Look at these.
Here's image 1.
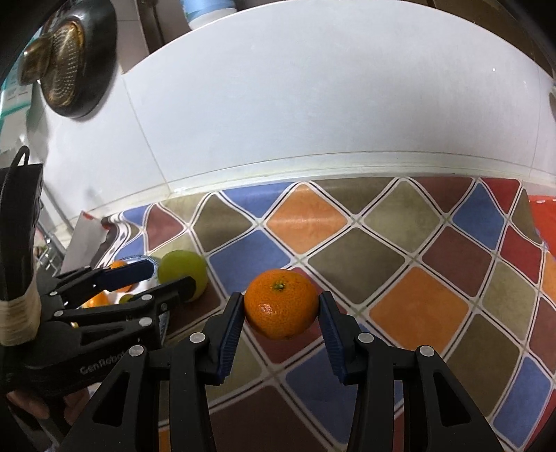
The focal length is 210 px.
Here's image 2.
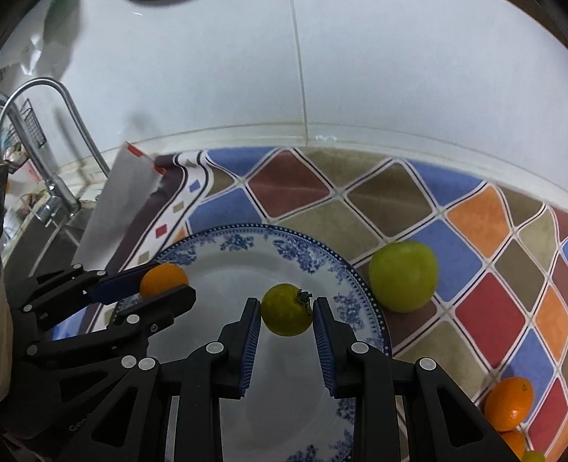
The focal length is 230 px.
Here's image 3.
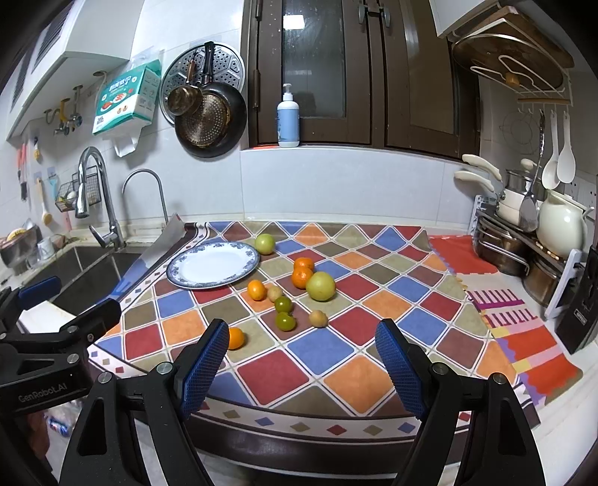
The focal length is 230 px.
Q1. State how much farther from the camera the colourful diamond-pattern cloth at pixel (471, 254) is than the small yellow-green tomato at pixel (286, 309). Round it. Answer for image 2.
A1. about 5 centimetres

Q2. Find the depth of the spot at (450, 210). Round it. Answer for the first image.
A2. about 18 centimetres

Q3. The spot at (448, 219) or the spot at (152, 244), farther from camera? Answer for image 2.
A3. the spot at (152, 244)

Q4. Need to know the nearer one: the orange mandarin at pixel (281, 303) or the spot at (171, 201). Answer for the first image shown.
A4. the orange mandarin at pixel (281, 303)

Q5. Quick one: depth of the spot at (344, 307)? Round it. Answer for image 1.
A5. about 16 centimetres

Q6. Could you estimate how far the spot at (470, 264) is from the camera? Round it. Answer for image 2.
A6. about 16 centimetres

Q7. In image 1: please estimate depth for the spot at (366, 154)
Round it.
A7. about 21 centimetres

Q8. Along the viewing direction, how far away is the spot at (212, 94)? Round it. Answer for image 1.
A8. about 19 centimetres

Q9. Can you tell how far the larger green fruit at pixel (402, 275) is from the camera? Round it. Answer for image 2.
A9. about 12 centimetres

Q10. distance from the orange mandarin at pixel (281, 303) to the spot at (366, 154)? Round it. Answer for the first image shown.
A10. about 19 centimetres

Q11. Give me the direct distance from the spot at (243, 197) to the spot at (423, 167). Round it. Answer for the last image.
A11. about 53 centimetres

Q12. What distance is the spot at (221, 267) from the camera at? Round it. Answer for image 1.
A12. about 21 centimetres

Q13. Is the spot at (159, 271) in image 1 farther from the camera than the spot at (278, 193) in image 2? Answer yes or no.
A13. no

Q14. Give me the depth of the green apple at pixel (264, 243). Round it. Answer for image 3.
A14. about 53 centimetres

